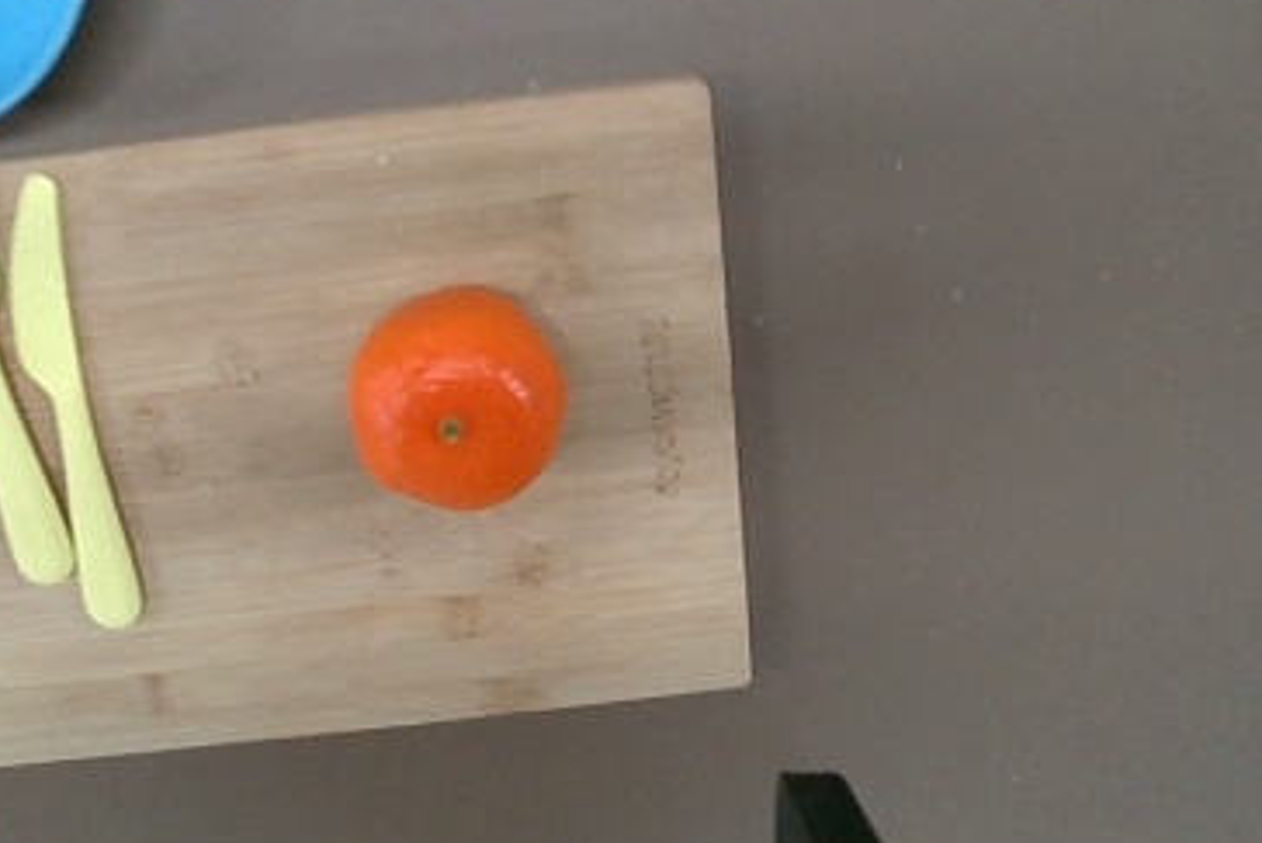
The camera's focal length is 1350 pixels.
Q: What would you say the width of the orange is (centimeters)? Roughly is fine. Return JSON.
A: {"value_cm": 7}
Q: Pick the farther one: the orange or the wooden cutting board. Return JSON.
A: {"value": "wooden cutting board"}
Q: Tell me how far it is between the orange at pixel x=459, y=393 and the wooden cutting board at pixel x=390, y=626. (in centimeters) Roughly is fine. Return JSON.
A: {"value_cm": 13}
